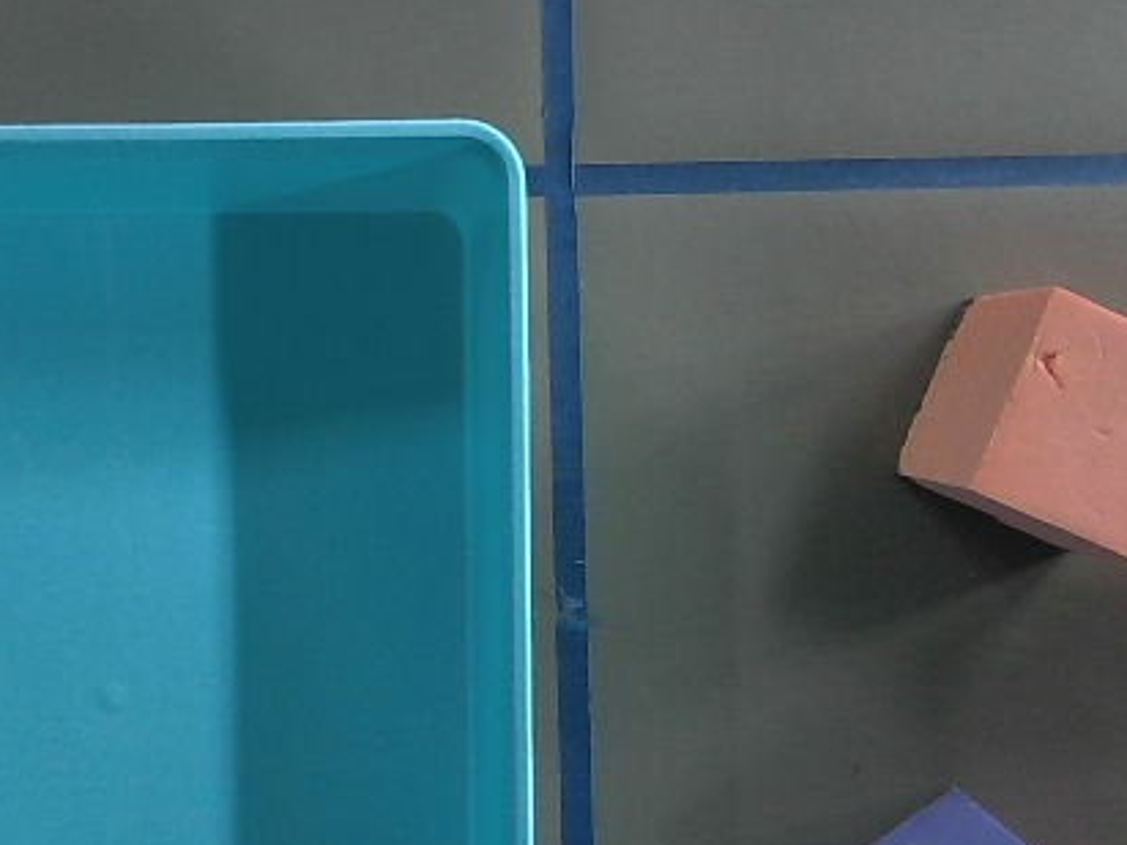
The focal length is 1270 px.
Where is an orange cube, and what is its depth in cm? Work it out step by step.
Position in the image: (1068, 422)
Endpoints: (1031, 531), (1126, 319)
Span in the image = sqrt((1126 - 1031)^2 + (531 - 319)^2) = 232 px
Actual span ≈ 6.4 cm
Distance = focal length * actual span / span in the image = 1270 * 6.4 / 232 = 35.0 cm
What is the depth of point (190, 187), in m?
0.362
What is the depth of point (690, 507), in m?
0.403
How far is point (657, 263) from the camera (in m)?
0.404
